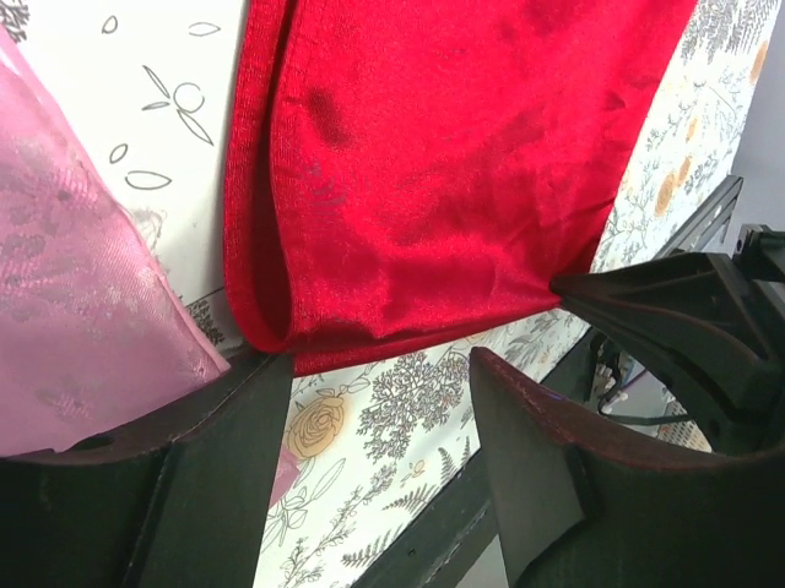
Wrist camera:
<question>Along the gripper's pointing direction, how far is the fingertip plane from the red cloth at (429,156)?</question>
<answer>About 6 centimeters.</answer>
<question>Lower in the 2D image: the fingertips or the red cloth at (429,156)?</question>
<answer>In the 2D image, the fingertips appear lower than the red cloth at (429,156).</answer>
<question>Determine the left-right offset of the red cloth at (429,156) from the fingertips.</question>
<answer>From here, 2 centimeters to the right.</answer>
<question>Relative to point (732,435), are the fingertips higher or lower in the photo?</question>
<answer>The fingertips are higher in the photo.</answer>
